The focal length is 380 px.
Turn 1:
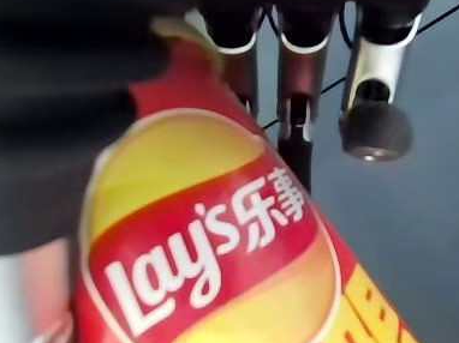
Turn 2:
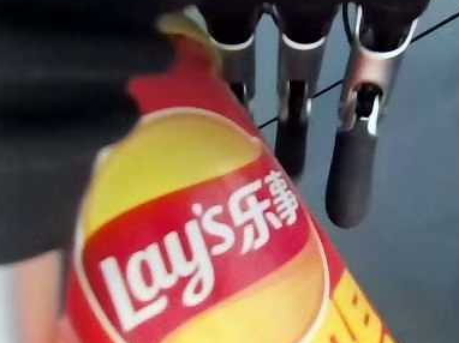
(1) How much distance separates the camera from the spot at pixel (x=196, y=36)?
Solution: about 10.5 centimetres
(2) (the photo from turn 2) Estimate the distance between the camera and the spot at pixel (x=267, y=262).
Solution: about 7.8 centimetres
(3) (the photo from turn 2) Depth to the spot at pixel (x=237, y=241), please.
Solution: about 7.9 centimetres
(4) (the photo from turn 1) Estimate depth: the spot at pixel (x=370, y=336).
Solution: about 7.8 centimetres
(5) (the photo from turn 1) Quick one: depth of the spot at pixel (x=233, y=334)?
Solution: about 7.2 centimetres
